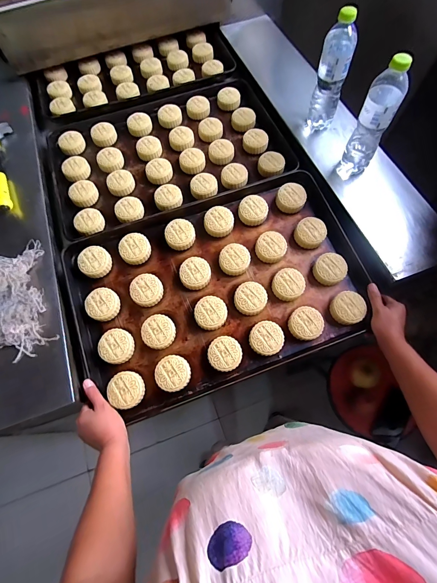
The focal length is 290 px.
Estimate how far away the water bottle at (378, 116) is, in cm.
59.3
